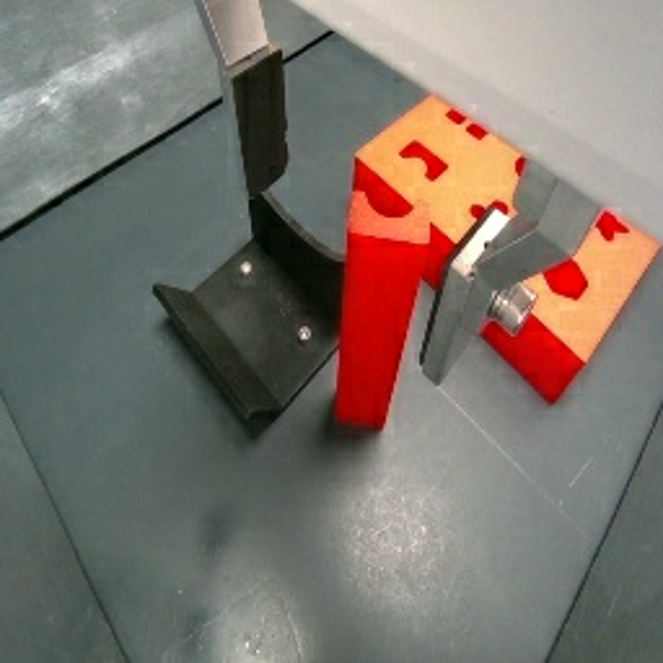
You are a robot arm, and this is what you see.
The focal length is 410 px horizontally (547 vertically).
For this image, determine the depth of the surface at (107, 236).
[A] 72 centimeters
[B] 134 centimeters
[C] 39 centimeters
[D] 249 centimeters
[C] 39 centimeters
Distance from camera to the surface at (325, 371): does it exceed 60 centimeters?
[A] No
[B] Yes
[A] No
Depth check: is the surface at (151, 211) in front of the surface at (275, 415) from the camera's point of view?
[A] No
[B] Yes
[A] No
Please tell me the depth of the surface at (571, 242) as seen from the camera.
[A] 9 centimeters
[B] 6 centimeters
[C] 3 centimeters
[A] 9 centimeters
